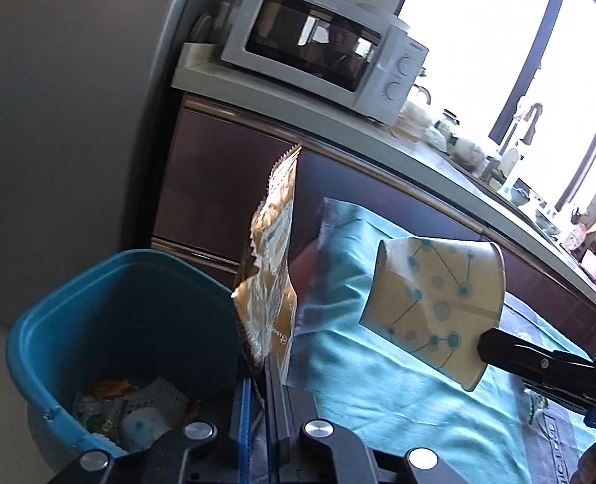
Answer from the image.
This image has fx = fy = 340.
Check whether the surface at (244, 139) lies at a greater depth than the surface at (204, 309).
Yes.

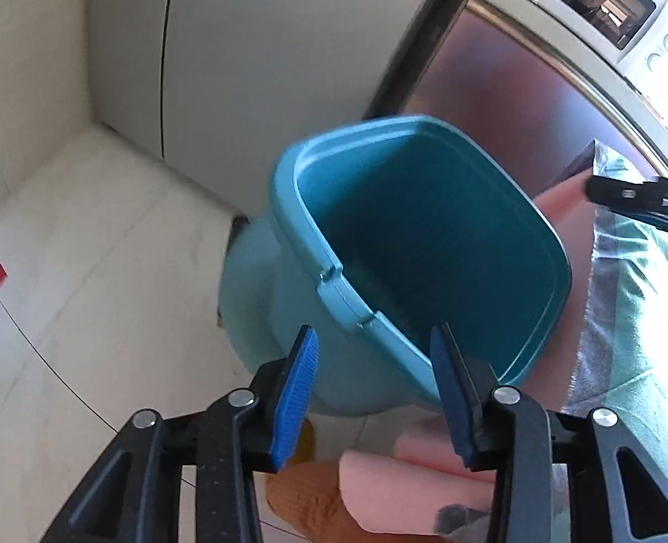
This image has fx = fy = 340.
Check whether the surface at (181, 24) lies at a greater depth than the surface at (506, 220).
Yes.

